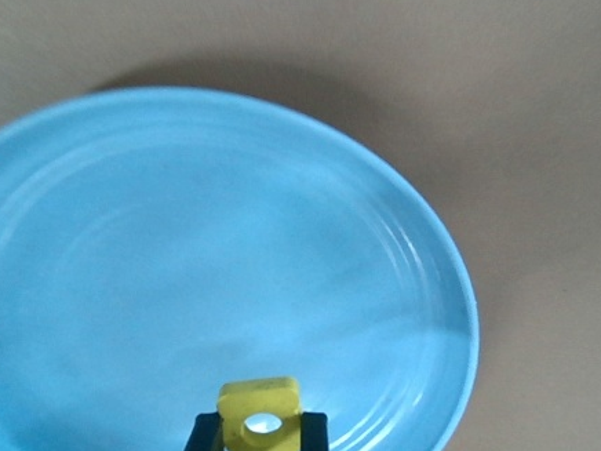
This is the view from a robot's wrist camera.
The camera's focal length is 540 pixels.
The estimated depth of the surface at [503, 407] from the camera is 0.226 m.
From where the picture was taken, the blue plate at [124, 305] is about 0.190 m away.
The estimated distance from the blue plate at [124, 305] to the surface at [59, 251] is 0.029 m.
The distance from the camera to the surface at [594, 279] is 0.200 m.
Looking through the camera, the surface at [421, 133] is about 0.173 m away.
